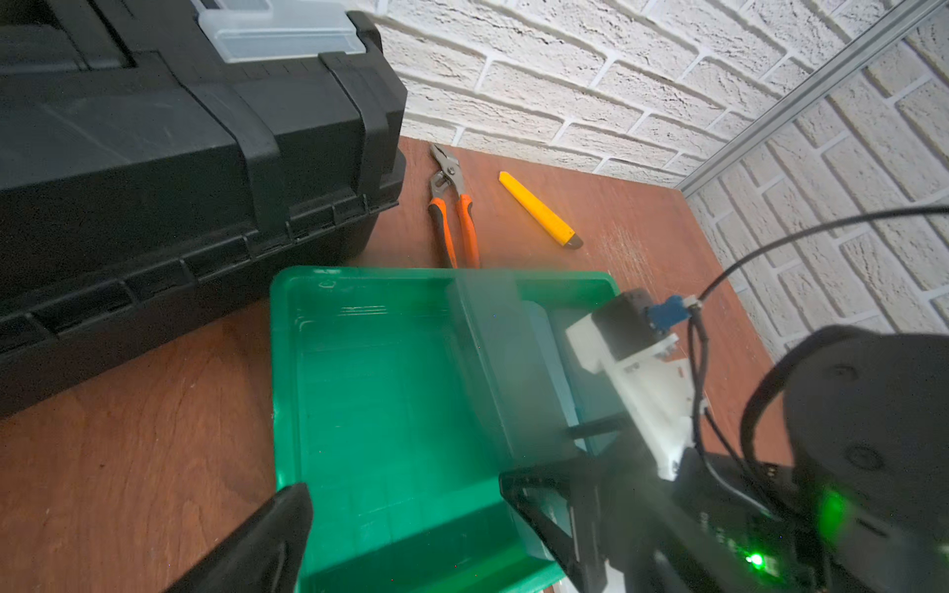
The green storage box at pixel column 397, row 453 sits 8.2 inches from the gripper's fingertips.
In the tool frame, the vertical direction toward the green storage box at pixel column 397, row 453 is down.
